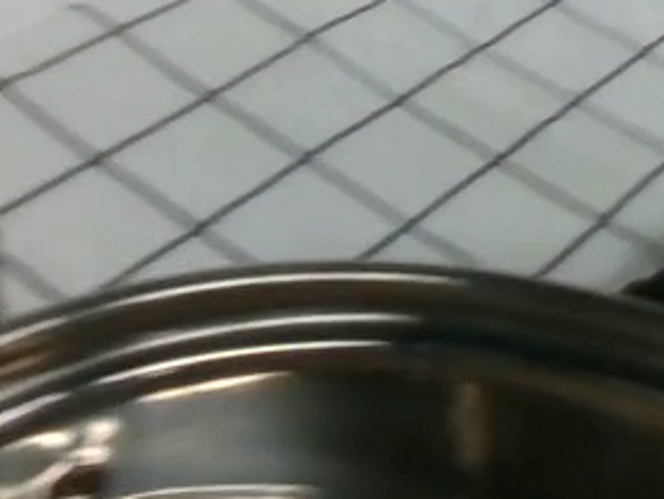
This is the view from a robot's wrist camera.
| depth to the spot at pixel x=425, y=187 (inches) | 20 |
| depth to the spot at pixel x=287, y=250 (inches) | 18 |
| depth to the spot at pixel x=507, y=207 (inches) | 20 |
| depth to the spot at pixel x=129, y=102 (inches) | 20 |
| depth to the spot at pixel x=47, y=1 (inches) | 22 |
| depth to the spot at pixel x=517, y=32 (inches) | 23 |
